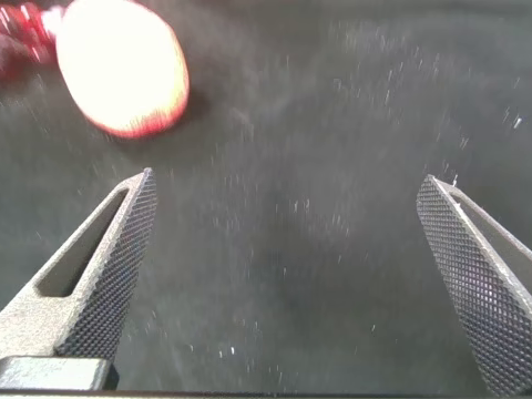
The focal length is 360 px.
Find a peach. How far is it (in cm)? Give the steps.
Location: (124, 67)
Edges: (65, 80), (181, 48)
Size in pixels = sqrt((181 - 65)^2 + (80 - 48)^2) = 120 px
Actual size ≈ 6.4 cm
Depth = focal length * actual size / size in pixels = 360 * 6.4 / 120 = 19.2 cm
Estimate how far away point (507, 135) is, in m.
0.231
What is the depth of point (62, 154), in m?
0.224
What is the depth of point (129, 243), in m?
0.099
